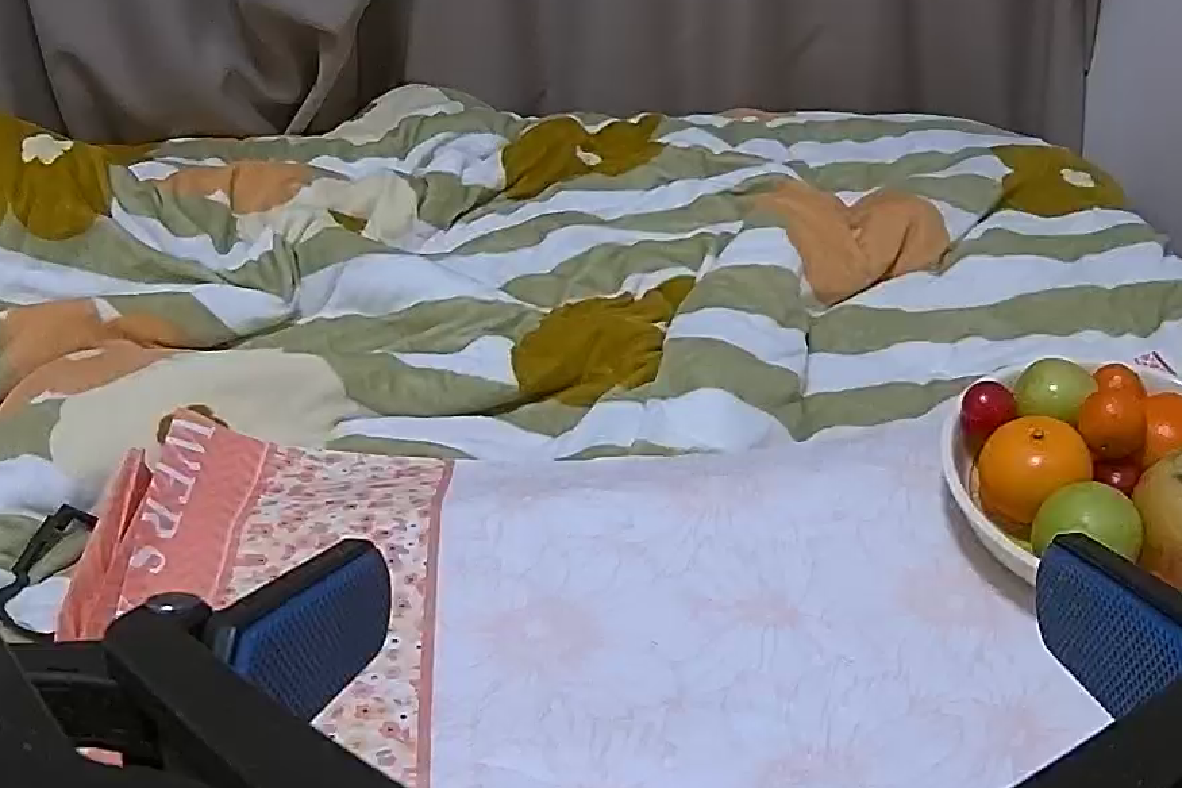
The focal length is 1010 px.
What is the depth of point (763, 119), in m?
1.49
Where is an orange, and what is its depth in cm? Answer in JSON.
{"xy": [1031, 458], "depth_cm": 48.0}
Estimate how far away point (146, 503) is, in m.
0.48
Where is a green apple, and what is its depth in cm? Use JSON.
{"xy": [1090, 507], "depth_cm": 44.3}
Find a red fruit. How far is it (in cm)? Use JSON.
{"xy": [985, 403], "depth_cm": 52.5}
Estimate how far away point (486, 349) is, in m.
0.94
